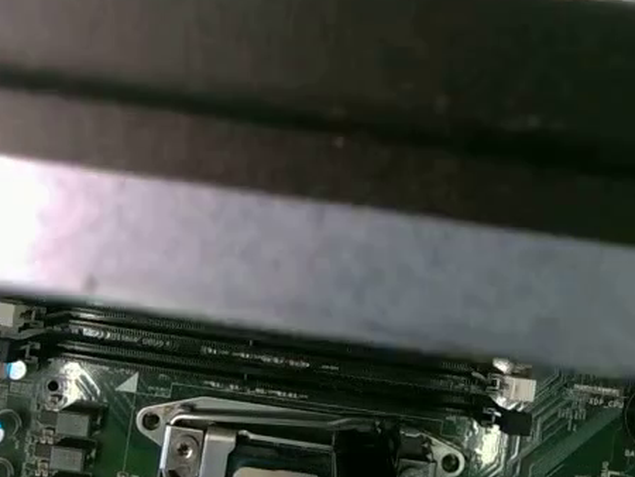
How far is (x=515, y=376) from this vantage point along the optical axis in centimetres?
16.2

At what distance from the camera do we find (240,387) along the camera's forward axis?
17.6 cm

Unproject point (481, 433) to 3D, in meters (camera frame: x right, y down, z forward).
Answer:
(0.053, 0.062, 0.177)

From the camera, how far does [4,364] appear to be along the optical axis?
17.1cm

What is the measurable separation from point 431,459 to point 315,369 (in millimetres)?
46

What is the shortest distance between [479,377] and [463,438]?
2.2 centimetres

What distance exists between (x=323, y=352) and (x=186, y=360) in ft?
0.141

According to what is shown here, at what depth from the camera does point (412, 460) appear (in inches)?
6.81

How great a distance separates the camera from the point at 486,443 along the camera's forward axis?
0.177 metres

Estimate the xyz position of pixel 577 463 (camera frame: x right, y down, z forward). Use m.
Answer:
(0.084, 0.073, 0.178)

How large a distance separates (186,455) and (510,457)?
0.102 m

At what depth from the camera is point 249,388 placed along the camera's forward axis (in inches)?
6.92

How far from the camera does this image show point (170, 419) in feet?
0.571

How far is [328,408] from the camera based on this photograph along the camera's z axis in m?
0.175

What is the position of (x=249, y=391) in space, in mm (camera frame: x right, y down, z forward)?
(-21, 48, 176)

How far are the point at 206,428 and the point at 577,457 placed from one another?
11.9 cm

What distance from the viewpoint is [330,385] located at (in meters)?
0.175

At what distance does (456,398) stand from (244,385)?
0.067 metres
